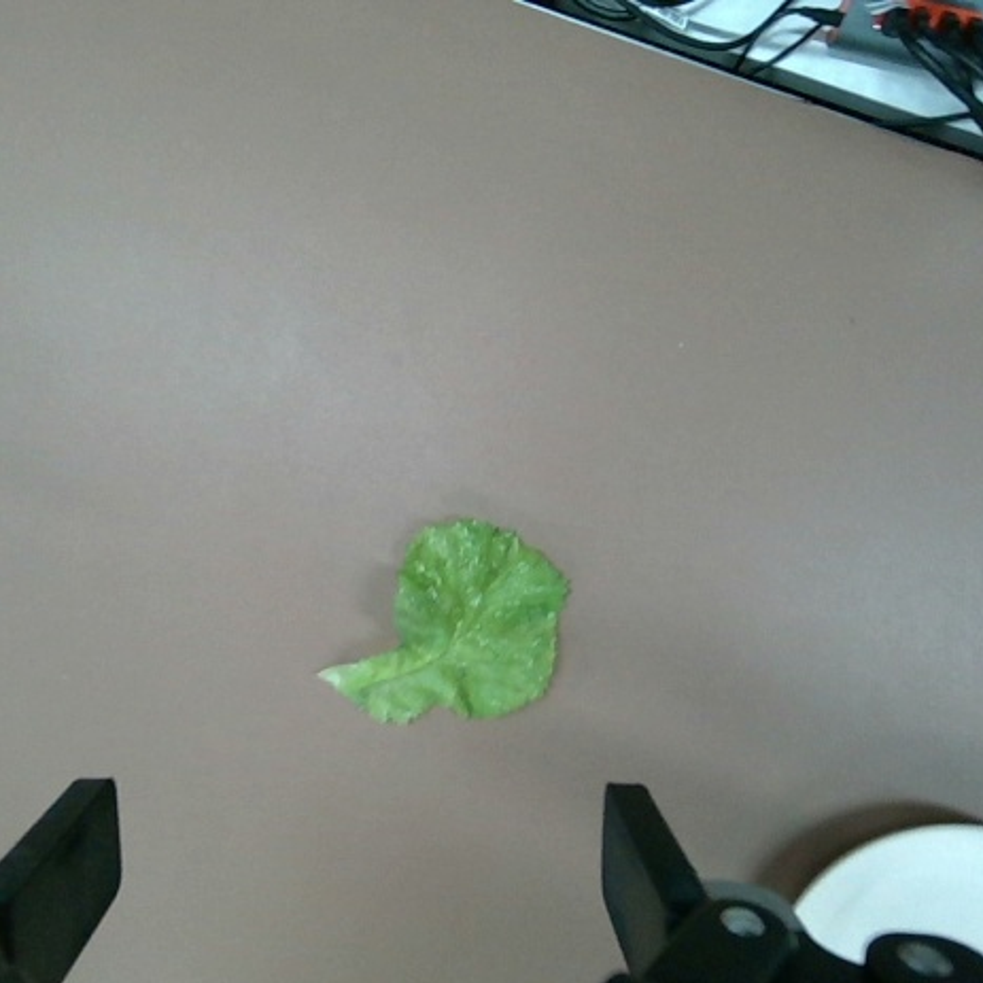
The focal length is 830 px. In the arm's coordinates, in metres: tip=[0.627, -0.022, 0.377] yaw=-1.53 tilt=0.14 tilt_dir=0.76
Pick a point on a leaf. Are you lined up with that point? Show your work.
Leaf: at (478, 595)
Where the gripper would land: (449, 620)
Gap right in the image ≈ 0.020 m
Gap up in the image ≈ 0.016 m
Image right, in the arm's axes = (cos(yaw), sin(yaw)) = (cos(-1.53), sin(-1.53)) = (0.041, -0.999)
Image up, in the arm's axes = (-sin(yaw), cos(yaw)) = (0.999, 0.041)
Move = gap right × image right + gap up × image up = 0.020 × (0.041, -0.999) + 0.016 × (0.999, 0.041) = (0.017, -0.019) m
New position = tip + move = (0.627, -0.022) + (0.017, -0.019) = (0.644, -0.041) m
Distance to move = √(0.017² + (-0.019)²) = 0.025 m
Lined up (within 0.02 m)? 0.025 ≥ 0.02, so no
